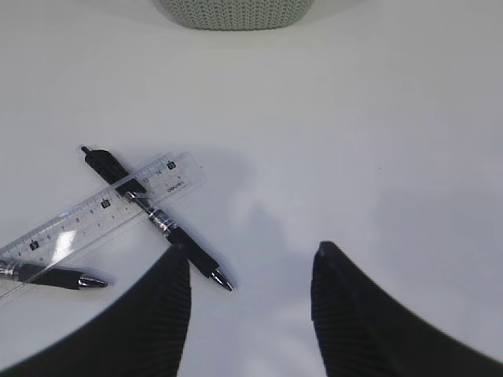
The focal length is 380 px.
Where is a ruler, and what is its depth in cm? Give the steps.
Location: (170, 177)
Edge pixels: (91, 197), (111, 233)
Apparent size = sqrt((111 - 91)^2 + (233 - 197)^2) = 41 px
Actual size ≈ 2.9 cm
Distance from the camera = focal length * actual size / apparent size = 380 * 2.9 / 41 = 26.9 cm
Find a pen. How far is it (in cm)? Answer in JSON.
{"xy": [12, 270], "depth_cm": 24.3}
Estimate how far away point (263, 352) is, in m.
0.234
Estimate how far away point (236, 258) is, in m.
0.254
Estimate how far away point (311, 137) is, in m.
0.287
